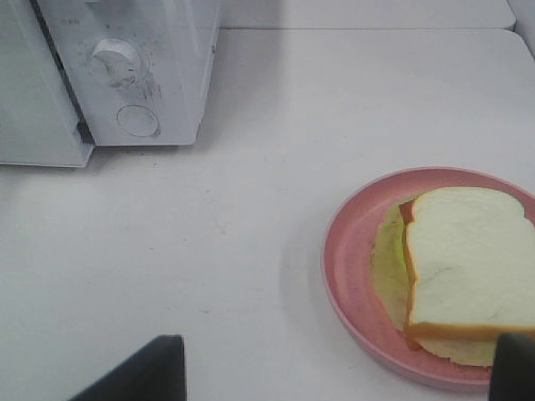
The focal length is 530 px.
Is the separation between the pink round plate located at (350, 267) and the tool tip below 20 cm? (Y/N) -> N
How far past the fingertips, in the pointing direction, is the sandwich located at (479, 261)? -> 251 mm.
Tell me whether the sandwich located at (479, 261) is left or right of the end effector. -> Looks like right.
